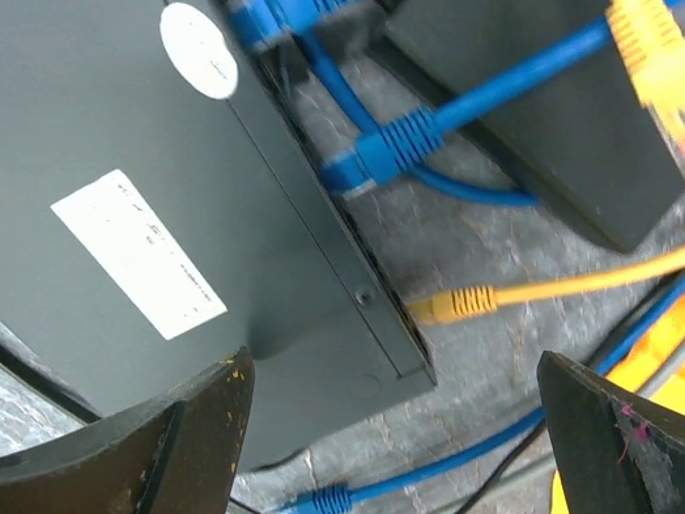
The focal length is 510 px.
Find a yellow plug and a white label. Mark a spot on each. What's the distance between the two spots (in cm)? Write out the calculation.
Yellow plug: at (658, 56), depth: about 11.3 cm
White label: at (106, 213), depth: about 13.2 cm
Offset across the image: about 13.8 cm
Depth offset = 13.2 - 11.3 = 1.9 cm
Straight-line distance = sqrt(offset across the image^2 + depth offset^2) = sqrt(13.8^2 + 1.9^2) = 13.9 cm
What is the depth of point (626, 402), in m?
0.10
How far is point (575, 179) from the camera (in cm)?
15.5
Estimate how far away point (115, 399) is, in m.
0.16
